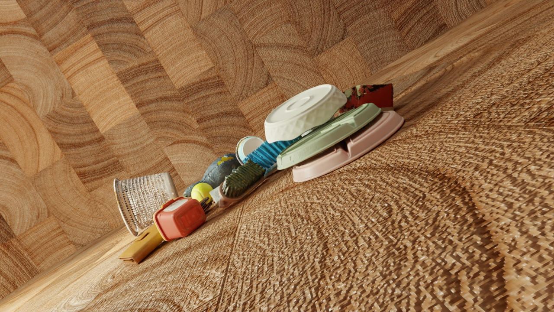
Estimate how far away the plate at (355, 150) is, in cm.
73.6
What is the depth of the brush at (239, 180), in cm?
92.5
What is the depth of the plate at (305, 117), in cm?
90.8
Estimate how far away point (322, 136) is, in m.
0.764
